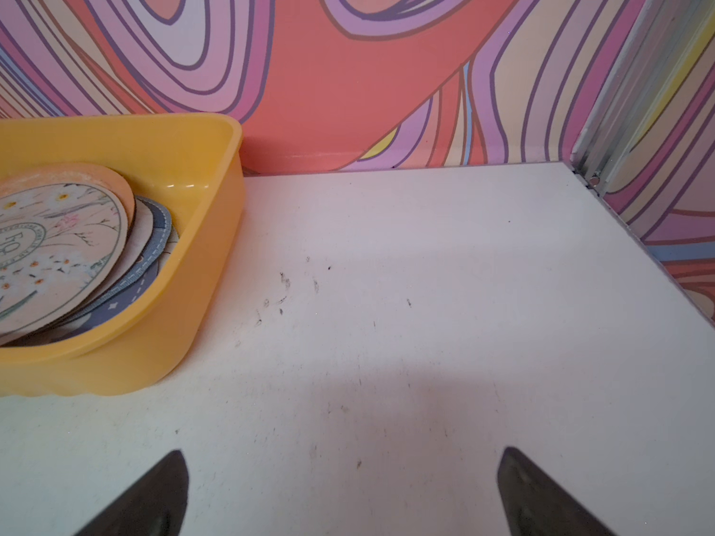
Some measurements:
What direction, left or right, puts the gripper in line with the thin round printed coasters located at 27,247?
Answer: Left
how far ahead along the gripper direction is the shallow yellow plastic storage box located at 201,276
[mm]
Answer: 132 mm
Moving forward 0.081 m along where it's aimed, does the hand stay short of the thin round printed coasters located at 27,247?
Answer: Yes
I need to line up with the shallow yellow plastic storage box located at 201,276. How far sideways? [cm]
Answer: 10.1 cm left
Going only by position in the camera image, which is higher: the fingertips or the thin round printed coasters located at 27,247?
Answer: The thin round printed coasters located at 27,247
